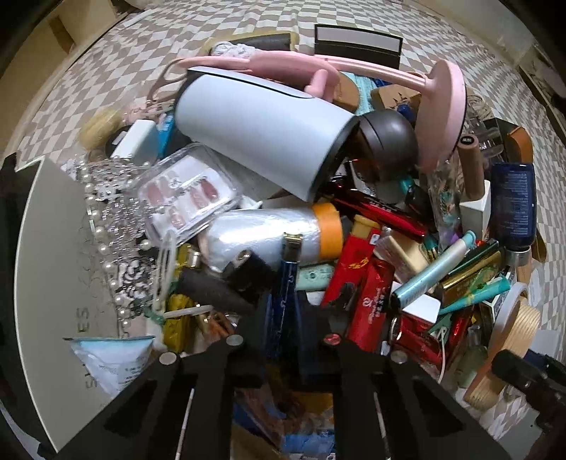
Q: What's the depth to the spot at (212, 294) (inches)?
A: about 5.1 inches
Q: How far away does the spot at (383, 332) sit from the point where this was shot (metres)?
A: about 0.125 metres
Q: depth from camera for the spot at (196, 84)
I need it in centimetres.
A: about 11.1 centimetres
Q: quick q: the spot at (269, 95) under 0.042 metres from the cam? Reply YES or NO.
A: NO
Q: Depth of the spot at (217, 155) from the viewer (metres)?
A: about 0.154 metres
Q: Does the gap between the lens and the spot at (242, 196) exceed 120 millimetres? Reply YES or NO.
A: YES
